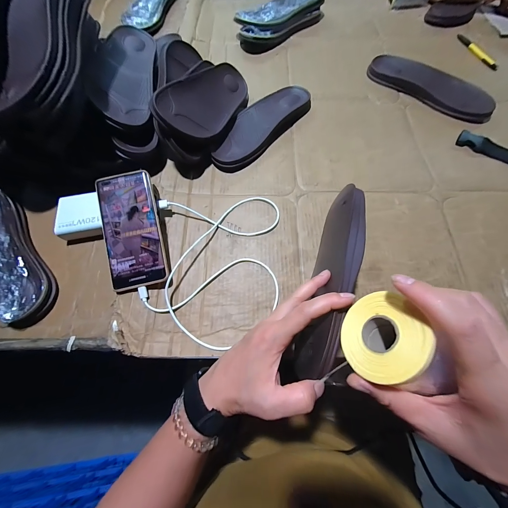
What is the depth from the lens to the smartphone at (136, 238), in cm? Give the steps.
Edge pixels: (123, 174), (144, 286)
Physical size parallel to the image plane ≈ 16.2 cm
Apparent size = √((144 − 123)² + (286 − 174)²) = 114 px
Focal length ≈ 230 px
Distance = focal length × physical size ÷ apparent size = 230 × 16.2 ÷ 114 = 32.7 cm
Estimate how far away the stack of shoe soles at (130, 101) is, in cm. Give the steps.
Edge pixels: (119, 25), (131, 166)
Physical size parallel to the image plane ≈ 25.2 cm
Apparent size = √((131 − 119)² + (166 − 25)²) = 142 px
Distance = focal length × physical size ÷ apparent size = 230 × 25.2 ÷ 142 = 40.8 cm
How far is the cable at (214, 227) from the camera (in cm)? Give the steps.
Edge pixels: (230, 206), (229, 349)
Physical size parallel to the image plane ≈ 20.9 cm
Apparent size = √((230 − 229)² + (349 − 206)²) = 143 px
Distance = focal length × physical size ÷ apparent size = 230 × 20.9 ÷ 143 = 33.6 cm
